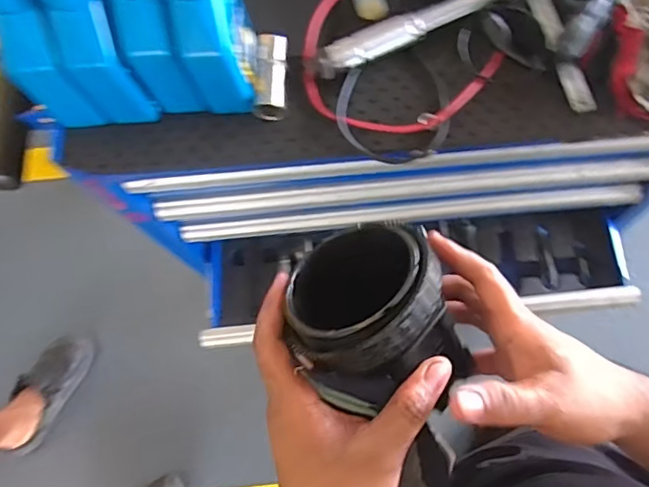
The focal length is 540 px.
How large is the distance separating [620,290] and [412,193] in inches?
12.88

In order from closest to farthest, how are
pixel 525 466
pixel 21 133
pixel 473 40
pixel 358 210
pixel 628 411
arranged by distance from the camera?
pixel 628 411
pixel 525 466
pixel 473 40
pixel 21 133
pixel 358 210

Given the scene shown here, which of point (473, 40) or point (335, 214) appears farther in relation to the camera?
point (335, 214)

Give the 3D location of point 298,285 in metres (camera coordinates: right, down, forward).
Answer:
(-0.014, 0.026, 0.346)

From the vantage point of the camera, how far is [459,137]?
1.650ft

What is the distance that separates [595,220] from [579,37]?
0.368m

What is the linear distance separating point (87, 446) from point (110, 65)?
136.9cm

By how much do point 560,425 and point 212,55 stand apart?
37.9 centimetres

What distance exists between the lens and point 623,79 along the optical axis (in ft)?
1.561

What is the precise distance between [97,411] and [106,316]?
0.845ft

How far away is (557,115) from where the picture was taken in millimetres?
490

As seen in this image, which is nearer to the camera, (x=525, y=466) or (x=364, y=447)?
(x=364, y=447)

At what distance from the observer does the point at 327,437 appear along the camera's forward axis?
0.297 meters

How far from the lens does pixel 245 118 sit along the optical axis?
544 millimetres

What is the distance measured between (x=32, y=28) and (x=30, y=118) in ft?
0.622

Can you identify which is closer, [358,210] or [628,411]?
[628,411]

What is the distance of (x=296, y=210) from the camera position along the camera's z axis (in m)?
0.723

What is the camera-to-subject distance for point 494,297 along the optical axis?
1.078ft

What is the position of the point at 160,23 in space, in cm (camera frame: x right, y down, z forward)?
(-12.8, -17.5, 46.2)

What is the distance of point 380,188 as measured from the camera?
66.3cm

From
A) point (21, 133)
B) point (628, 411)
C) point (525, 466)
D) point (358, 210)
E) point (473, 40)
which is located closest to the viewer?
point (628, 411)

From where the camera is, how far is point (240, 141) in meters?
0.535

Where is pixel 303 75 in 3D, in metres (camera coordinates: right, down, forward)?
(-0.017, -0.161, 0.534)
